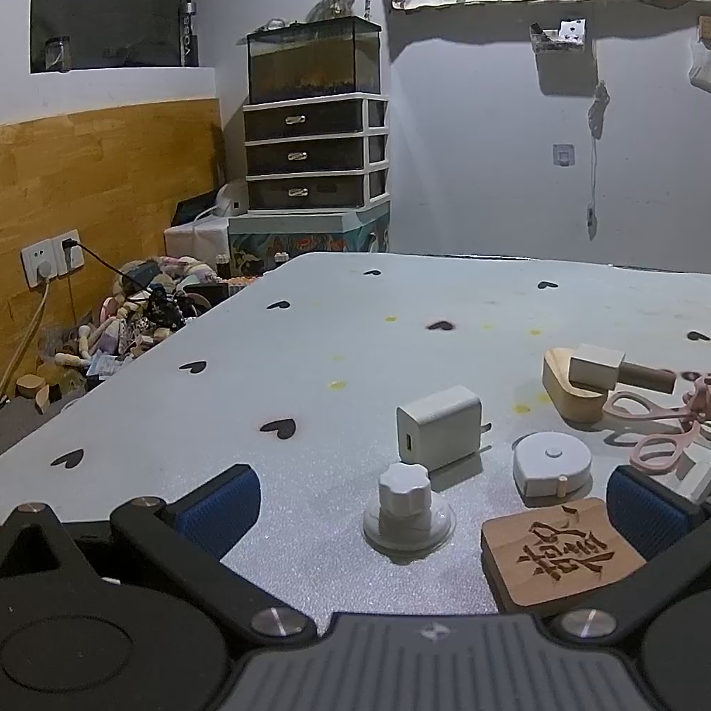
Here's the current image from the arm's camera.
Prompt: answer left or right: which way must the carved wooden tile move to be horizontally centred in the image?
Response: Left

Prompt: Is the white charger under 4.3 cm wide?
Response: No

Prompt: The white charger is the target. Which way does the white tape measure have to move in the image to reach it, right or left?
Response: Left

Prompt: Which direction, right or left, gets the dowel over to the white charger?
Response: Left

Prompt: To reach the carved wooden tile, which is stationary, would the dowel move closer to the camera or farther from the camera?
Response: Closer

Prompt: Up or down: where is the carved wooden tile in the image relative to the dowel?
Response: Down

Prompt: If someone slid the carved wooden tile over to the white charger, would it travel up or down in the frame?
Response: Up

